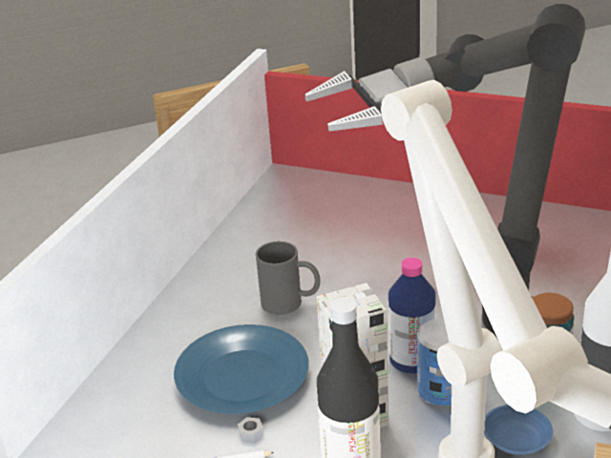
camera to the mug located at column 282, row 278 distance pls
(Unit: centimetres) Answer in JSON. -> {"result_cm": 157}
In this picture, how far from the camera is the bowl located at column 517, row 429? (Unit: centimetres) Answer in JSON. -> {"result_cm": 135}
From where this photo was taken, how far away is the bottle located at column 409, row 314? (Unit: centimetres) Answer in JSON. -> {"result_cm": 141}
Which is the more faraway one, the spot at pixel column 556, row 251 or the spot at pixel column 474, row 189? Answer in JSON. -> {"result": "spot at pixel column 556, row 251"}
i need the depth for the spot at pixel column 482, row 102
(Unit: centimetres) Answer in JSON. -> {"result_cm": 180}
